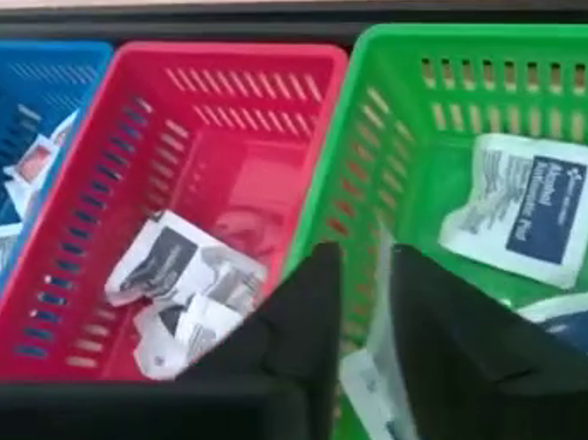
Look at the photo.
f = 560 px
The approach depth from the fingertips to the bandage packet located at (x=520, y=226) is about 3 in.
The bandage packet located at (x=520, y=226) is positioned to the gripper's right.
